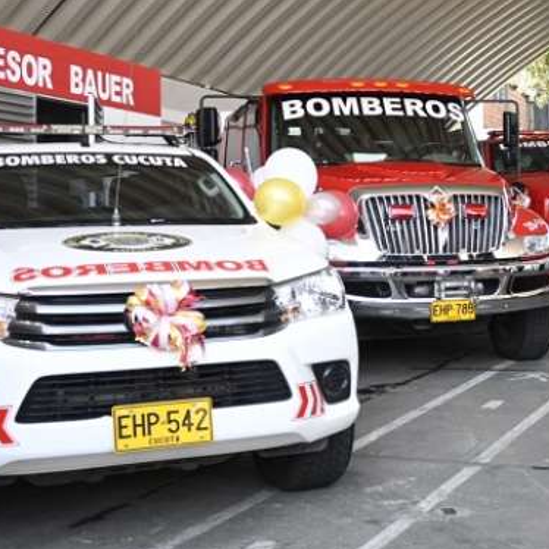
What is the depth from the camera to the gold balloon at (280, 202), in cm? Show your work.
Opposite edges: (253, 201), (308, 201)
True span across the view ≈ 32.3 cm
Apparent span = 308 − 253 = 55 px
Focal length ≈ 1060 px
Depth = focal length × true span / apparent span = 1060 × 32.3 / 55 = 622.5 cm
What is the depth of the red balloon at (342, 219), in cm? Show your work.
Opposite edges: (340, 190), (340, 240)
True span across the view ≈ 34.9 cm
Apparent span = 240 − 190 = 50 px
Depth = focal length × true span / apparent span = 1060 × 34.9 / 50 = 739.9 cm
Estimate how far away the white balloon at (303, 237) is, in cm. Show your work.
Opposite edges: (281, 227), (329, 255)
True span across the view ≈ 33.4 cm
Apparent span = √((329 − 281)² + (255 − 227)²) = 56 px
Depth = focal length × true span / apparent span = 1060 × 33.4 / 56 = 632.2 cm
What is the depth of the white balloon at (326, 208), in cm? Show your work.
Opposite edges: (323, 191), (323, 225)
True span across the view ≈ 22.7 cm
Apparent span = 225 − 191 = 34 px
Depth = focal length × true span / apparent span = 1060 × 22.7 / 34 = 707.7 cm
